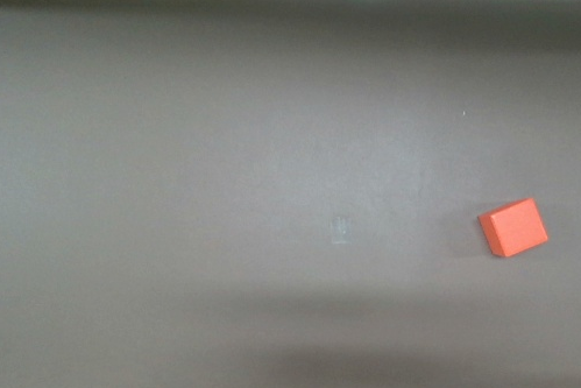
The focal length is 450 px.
Q1. Can the hand, opened 80 mm, get around the orange cube at (514,230)? Answer yes or no.
A1. yes

Q2. How far is the orange cube at (514,230) from me, looking through this camera? Roughly is fine.
A2. 483 mm

